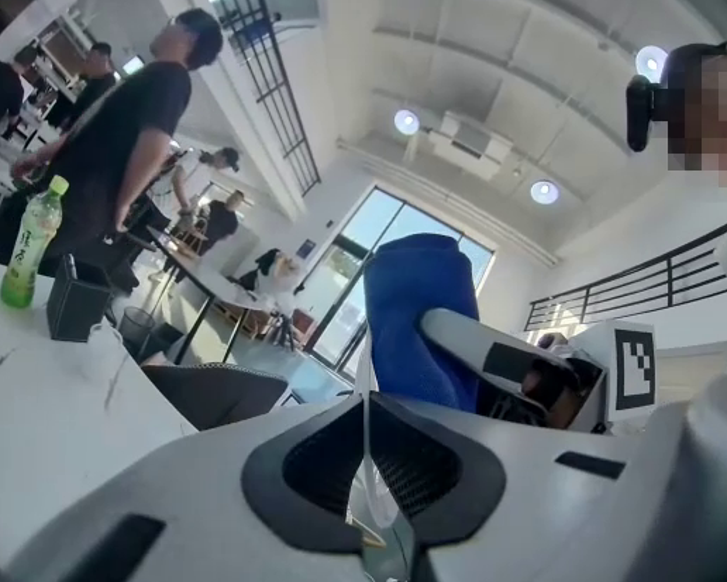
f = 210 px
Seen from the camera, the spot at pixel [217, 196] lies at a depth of 5371 mm.
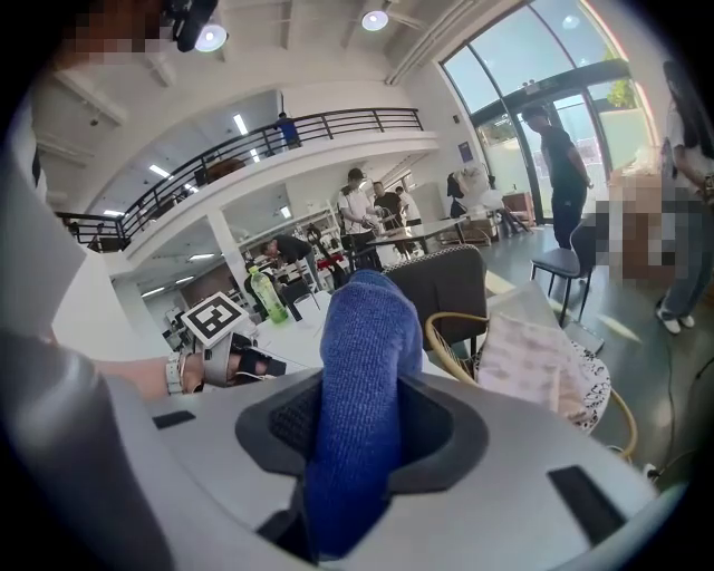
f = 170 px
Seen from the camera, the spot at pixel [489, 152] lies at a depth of 2475 mm.
